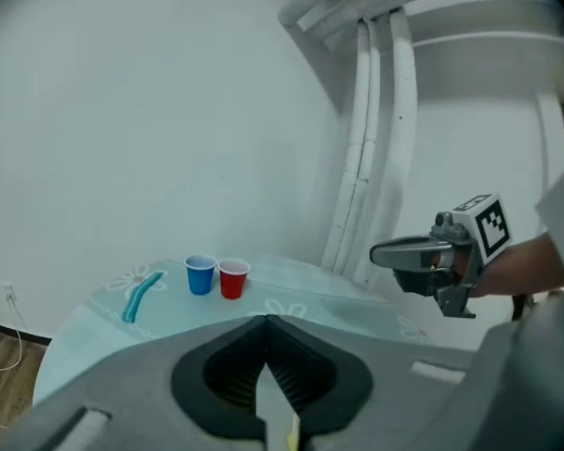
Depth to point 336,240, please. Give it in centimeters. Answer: It's roughly 69.4 cm from the lens.
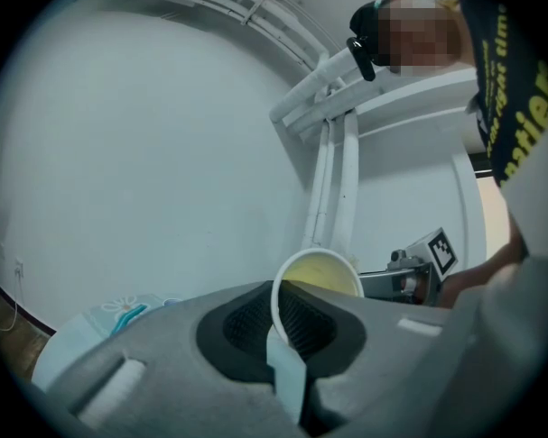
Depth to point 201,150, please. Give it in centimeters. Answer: It's roughly 68.3 cm from the lens.
